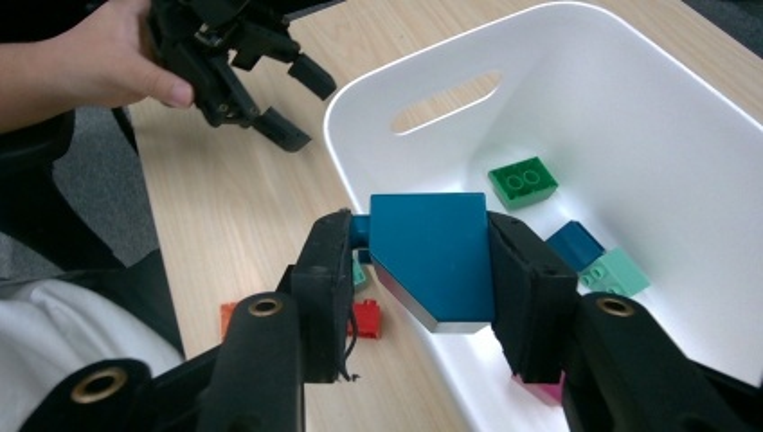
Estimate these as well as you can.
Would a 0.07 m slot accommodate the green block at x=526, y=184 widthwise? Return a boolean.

true

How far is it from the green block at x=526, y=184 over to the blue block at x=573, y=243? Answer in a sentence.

The distance from the green block at x=526, y=184 to the blue block at x=573, y=243 is 0.058 m.

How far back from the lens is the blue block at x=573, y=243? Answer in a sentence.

In camera coordinates, the blue block at x=573, y=243 has a depth of 0.285 m.

